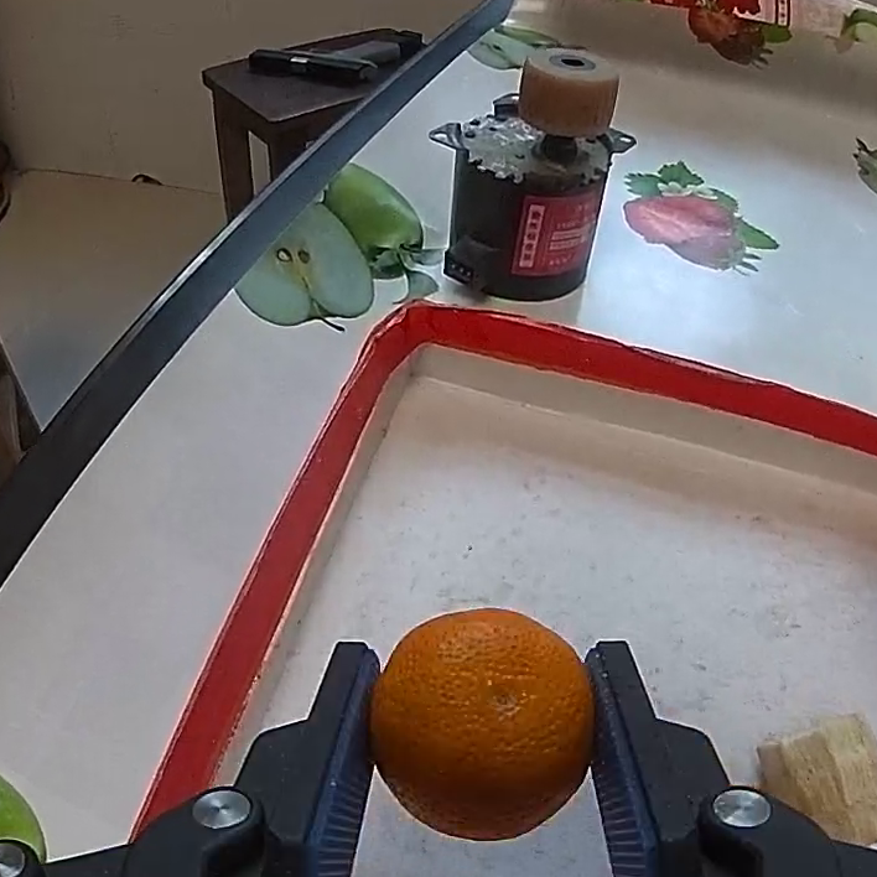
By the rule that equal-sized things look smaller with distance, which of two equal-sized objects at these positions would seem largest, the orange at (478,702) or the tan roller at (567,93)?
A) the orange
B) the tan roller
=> A)
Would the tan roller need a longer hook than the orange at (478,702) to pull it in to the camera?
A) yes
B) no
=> A)
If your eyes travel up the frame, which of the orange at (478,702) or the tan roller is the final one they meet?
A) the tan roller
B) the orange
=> A)
